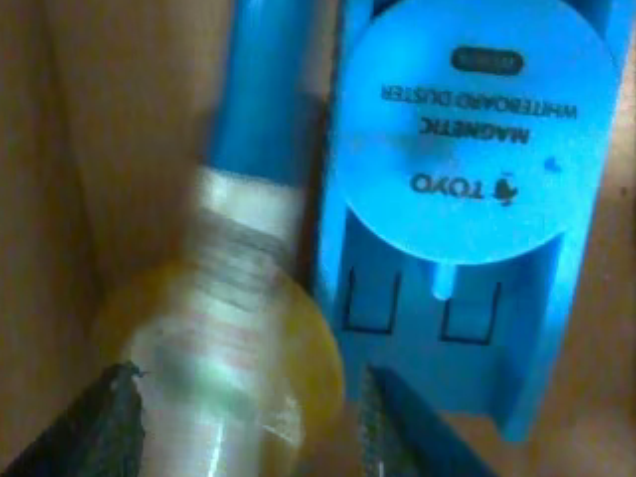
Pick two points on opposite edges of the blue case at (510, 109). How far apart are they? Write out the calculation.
Real size ~ 5.1 cm
Edge pixels: (334, 82), (609, 125)
Size in the image = sqrt((609 - 334)**2 + (125 - 82)**2) = 278 px
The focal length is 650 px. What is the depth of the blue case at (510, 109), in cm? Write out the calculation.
Distance from the camera = focal length * real size / size in the image = 650 * 5.1 / 278 = 11.9 cm
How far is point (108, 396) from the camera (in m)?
0.080
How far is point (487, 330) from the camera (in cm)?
13.9
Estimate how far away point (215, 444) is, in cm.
12.4
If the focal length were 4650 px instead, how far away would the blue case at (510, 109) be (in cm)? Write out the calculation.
Distance from the camera = focal length * real size / size in the image = 4650 * 5.1 / 278 = 85.3 cm
